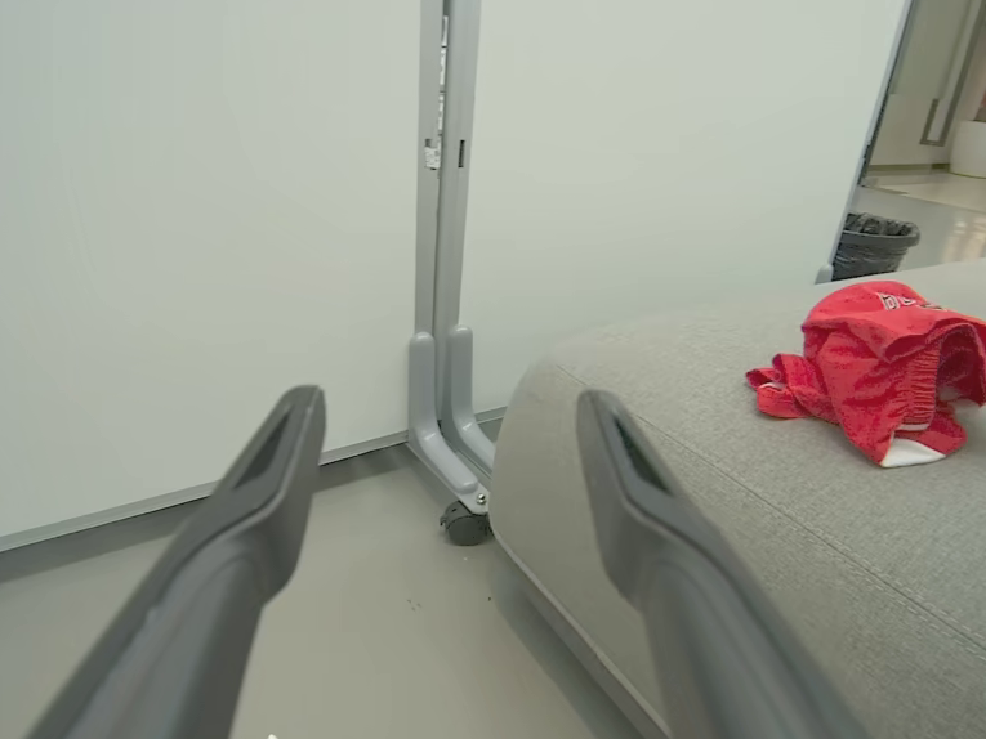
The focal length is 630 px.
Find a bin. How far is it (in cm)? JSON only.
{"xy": [877, 242], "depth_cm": 129.9}
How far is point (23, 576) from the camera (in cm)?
76.5
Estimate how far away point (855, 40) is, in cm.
109.9
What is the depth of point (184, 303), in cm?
71.2
